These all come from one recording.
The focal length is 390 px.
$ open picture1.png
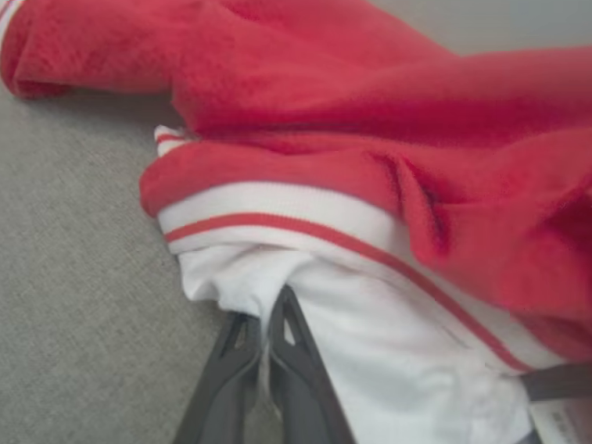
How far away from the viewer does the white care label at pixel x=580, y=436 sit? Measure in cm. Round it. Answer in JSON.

{"value_cm": 11}

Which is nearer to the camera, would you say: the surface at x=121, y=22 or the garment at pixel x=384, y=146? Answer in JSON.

{"value": "garment at pixel x=384, y=146"}

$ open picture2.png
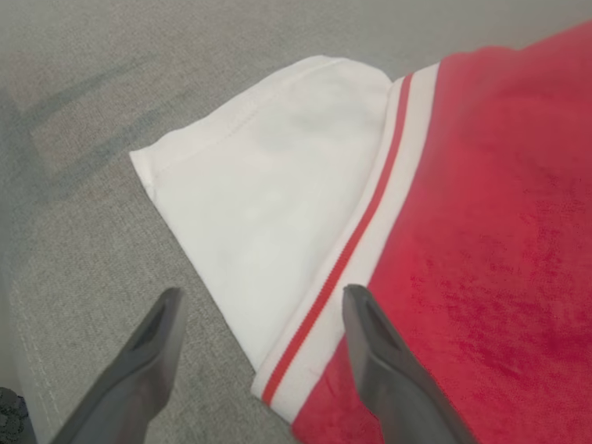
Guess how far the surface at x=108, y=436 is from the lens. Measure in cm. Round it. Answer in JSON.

{"value_cm": 6}

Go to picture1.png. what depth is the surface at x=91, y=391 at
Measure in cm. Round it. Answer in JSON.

{"value_cm": 12}

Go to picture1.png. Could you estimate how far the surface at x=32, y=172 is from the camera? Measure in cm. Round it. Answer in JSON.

{"value_cm": 17}

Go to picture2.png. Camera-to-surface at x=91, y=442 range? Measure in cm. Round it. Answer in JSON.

{"value_cm": 6}

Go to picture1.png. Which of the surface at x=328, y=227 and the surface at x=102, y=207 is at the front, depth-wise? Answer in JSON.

{"value": "surface at x=328, y=227"}

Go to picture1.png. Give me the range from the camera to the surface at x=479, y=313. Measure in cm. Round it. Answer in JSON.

{"value_cm": 10}

